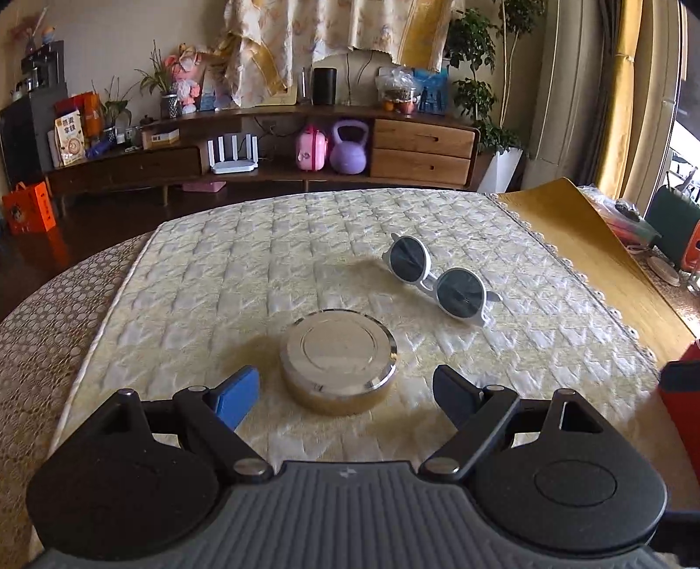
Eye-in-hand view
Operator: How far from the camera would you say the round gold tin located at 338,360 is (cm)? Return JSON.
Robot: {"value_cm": 19.5}
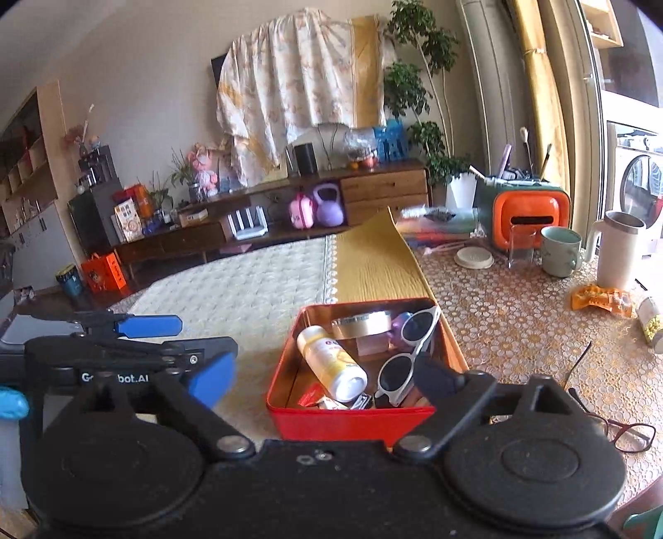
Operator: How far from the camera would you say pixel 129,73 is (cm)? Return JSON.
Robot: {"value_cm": 173.9}
